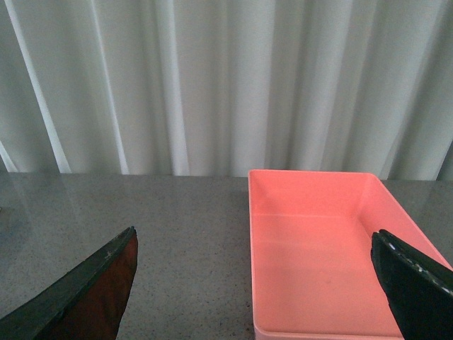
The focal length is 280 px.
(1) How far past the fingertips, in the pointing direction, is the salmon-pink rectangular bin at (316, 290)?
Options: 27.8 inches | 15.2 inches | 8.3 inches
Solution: 8.3 inches
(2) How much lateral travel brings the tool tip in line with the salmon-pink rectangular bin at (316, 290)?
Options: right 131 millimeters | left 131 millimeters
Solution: right 131 millimeters
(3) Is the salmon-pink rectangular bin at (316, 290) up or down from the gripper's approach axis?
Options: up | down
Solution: down
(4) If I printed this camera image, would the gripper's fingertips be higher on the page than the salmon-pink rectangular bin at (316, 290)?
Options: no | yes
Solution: yes
